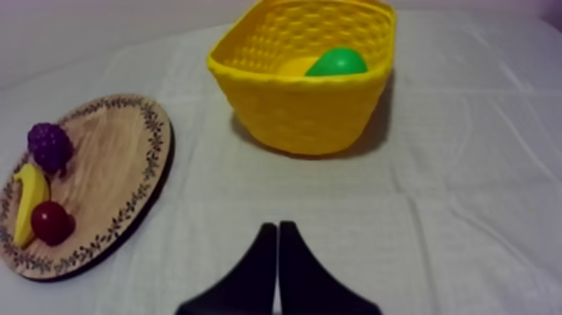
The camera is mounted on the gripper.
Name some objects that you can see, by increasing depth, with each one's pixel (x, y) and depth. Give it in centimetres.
- red toy fruit: [50, 223], 27.4 cm
- yellow toy banana: [35, 189], 31.6 cm
- purple toy grapes: [50, 147], 35.0 cm
- green toy fruit: [337, 61], 37.5 cm
- round wooden plate: [122, 145], 38.1 cm
- yellow basket: [260, 64], 41.1 cm

